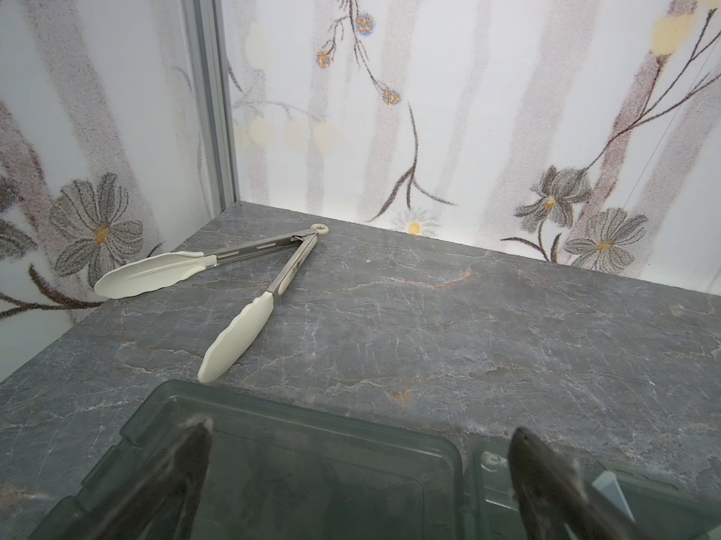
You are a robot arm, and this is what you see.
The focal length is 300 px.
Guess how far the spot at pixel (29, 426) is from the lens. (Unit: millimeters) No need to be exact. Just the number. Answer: 193
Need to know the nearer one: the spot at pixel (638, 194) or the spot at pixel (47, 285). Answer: spot at pixel (47, 285)
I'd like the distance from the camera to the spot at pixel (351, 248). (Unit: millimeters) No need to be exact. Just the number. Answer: 409
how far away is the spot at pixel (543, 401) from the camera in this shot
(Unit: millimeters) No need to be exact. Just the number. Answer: 255
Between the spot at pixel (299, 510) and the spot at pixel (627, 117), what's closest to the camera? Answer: spot at pixel (299, 510)
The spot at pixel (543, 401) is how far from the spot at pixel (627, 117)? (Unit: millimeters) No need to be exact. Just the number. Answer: 366
